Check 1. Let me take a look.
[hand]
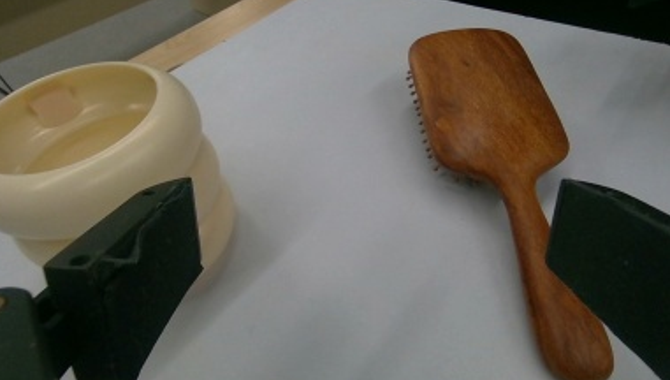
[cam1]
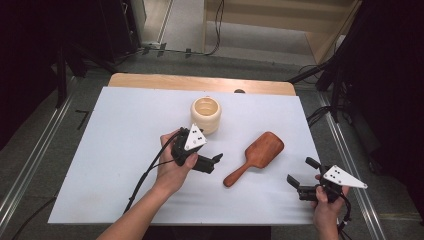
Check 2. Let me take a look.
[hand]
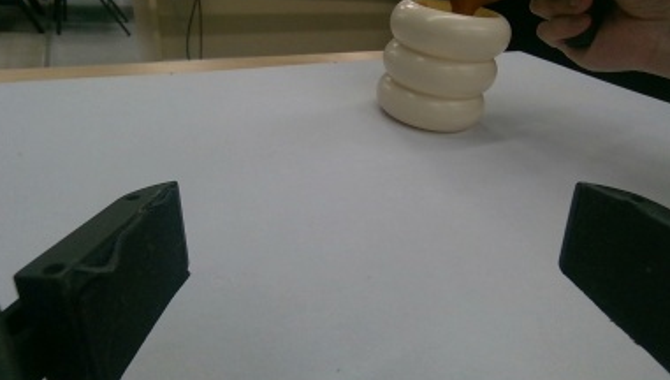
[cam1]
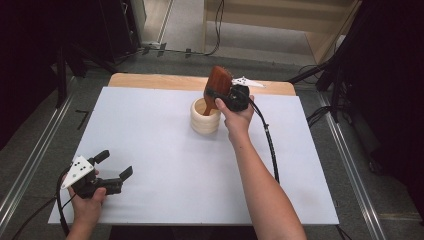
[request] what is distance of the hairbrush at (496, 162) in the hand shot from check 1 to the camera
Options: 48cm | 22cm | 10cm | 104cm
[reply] 22cm
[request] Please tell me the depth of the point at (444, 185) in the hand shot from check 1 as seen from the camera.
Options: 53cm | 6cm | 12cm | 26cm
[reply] 26cm
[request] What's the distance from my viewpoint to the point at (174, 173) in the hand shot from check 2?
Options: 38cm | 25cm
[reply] 25cm
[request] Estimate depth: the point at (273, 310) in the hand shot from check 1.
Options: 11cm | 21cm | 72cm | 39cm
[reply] 21cm
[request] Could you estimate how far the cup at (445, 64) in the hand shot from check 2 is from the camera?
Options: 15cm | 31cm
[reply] 31cm
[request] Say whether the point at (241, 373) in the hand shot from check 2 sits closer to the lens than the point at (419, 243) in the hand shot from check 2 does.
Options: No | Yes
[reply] Yes
